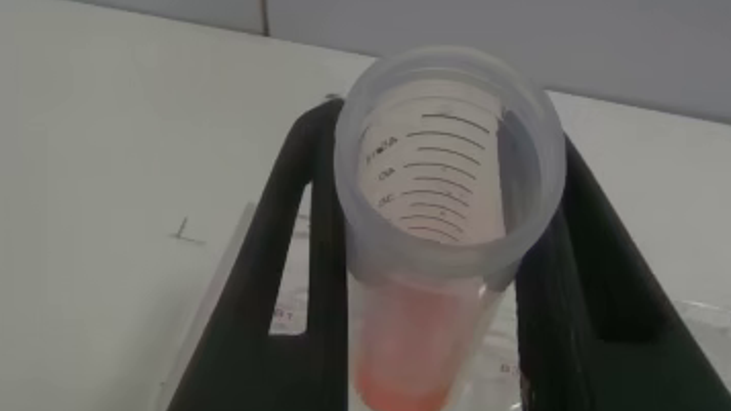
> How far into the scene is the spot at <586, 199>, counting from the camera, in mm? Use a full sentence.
The spot at <586, 199> is at a depth of 96 mm.
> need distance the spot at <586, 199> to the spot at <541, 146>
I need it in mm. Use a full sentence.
A straight line from the spot at <586, 199> to the spot at <541, 146> would be 10 mm long.
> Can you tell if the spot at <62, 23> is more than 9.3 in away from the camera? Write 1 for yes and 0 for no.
1
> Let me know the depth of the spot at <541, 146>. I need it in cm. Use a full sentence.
From the viewpoint of this photo, the spot at <541, 146> is 9.9 cm away.
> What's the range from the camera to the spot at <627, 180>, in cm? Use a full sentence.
In this image, the depth of the spot at <627, 180> is roughly 35.3 cm.
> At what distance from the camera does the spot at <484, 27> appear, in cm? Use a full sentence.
From the viewpoint of this photo, the spot at <484, 27> is 37.1 cm away.
